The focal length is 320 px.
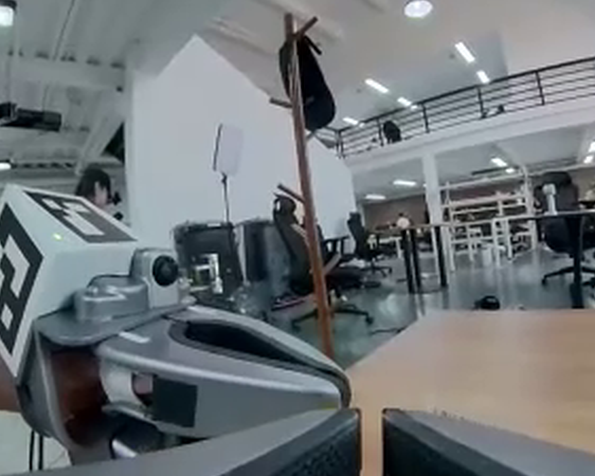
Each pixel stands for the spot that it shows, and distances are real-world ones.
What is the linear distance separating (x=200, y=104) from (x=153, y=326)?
11.811 feet

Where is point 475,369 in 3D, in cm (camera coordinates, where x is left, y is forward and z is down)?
(-31.0, 49.0, 23.8)

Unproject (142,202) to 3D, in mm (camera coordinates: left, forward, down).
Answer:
(1299, 2683, -302)

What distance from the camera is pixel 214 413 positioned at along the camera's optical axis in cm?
12.2

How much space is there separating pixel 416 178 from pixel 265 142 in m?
3.012

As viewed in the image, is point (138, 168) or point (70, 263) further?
point (138, 168)

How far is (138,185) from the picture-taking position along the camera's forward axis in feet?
8.715

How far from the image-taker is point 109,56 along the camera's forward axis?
260.8 cm

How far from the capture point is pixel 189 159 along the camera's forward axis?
3.149 metres

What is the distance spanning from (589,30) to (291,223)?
5.868 metres

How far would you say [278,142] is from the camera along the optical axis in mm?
4461

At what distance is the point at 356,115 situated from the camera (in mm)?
6245

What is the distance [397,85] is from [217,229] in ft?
15.186

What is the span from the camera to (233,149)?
2.763 meters

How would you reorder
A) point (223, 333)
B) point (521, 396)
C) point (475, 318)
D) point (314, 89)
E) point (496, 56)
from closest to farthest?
point (223, 333) → point (521, 396) → point (475, 318) → point (314, 89) → point (496, 56)

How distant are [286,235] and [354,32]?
4648 mm

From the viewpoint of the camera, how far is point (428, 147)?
18.223ft

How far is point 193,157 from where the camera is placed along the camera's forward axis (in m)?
3.201

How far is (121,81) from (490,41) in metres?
5.552

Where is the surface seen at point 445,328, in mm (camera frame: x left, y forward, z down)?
(-371, 740, 234)

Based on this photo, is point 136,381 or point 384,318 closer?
point 136,381

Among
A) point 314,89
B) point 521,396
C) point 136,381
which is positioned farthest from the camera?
point 314,89

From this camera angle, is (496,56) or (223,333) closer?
(223,333)
